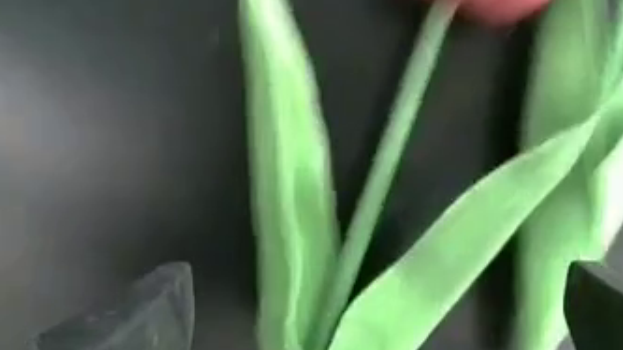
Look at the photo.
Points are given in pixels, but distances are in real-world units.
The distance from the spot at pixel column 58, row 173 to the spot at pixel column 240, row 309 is 50 mm.
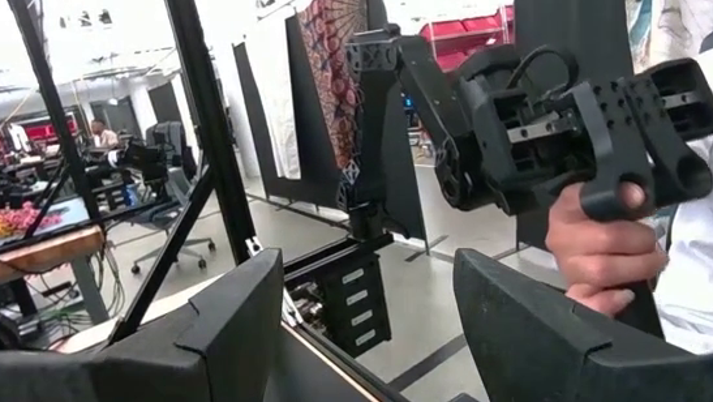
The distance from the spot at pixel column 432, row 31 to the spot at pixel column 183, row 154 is 2668 mm.
